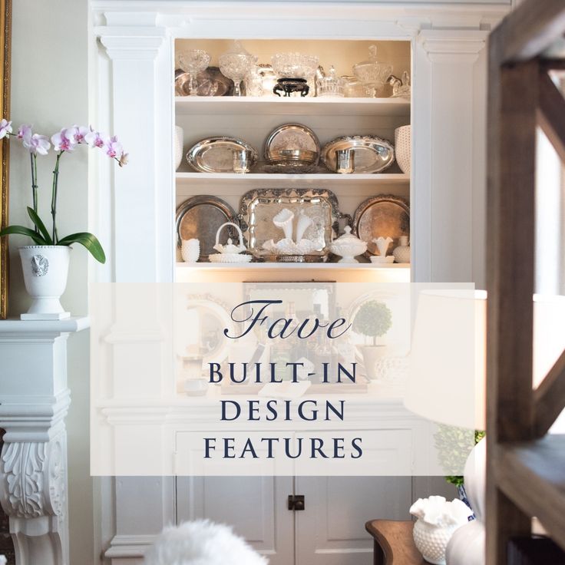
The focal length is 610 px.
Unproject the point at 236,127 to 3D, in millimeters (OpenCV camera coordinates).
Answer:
(-211, -713, 2807)

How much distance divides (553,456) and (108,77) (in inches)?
90.8

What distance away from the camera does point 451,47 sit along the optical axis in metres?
2.38

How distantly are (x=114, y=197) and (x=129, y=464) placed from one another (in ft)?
3.39

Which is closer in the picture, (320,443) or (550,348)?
(550,348)

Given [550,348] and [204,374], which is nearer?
[550,348]

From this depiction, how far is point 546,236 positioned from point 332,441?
1120 mm

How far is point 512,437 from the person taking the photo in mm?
405

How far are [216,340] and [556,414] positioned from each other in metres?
2.35

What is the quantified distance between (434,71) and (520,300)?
86.8 inches

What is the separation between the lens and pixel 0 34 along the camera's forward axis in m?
2.11

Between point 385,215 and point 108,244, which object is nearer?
point 108,244

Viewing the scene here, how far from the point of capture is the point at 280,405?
2.44 metres

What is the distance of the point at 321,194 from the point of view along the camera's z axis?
9.18ft

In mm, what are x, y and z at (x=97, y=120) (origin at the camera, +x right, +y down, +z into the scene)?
(-706, -618, 2330)

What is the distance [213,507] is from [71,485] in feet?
1.83

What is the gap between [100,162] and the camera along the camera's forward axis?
2.34 m

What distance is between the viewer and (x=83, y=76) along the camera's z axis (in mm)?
2213

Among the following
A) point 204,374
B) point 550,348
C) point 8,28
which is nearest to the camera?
point 550,348

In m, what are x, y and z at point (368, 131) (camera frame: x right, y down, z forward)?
(0.39, -0.69, 2.80)

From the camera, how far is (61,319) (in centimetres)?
206

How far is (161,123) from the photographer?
236 centimetres

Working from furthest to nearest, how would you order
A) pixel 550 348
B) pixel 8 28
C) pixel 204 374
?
1. pixel 204 374
2. pixel 8 28
3. pixel 550 348
